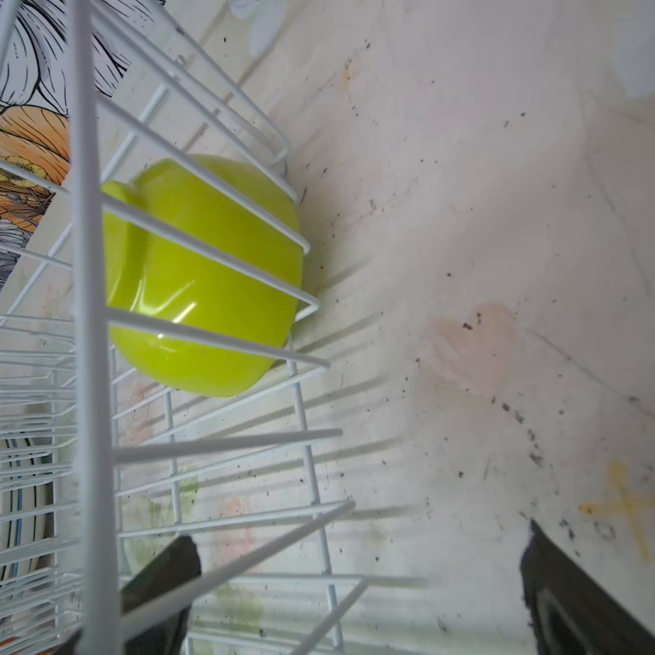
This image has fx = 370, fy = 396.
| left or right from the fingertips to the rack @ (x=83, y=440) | left |
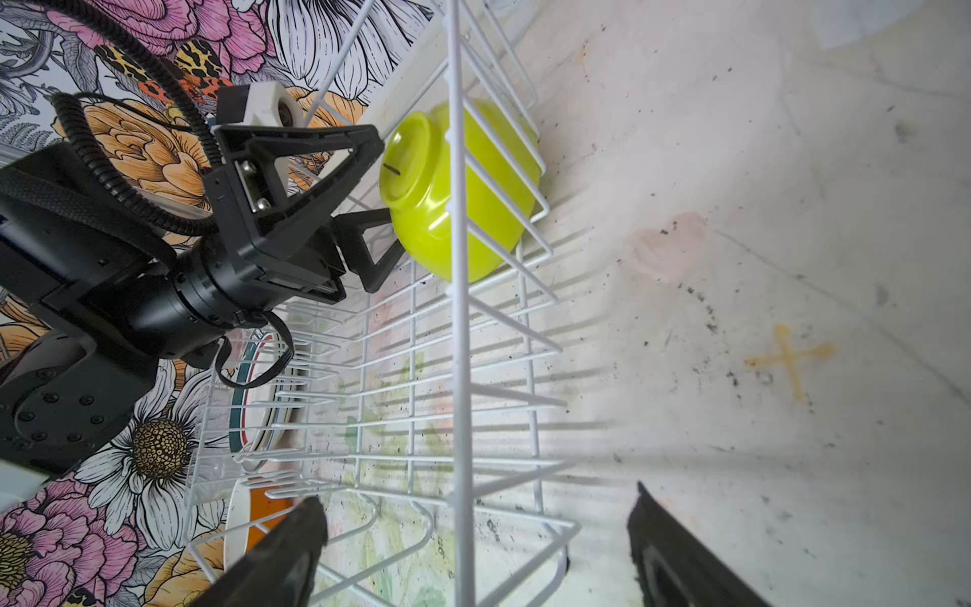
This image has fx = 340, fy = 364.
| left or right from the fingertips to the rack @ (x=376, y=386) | left |
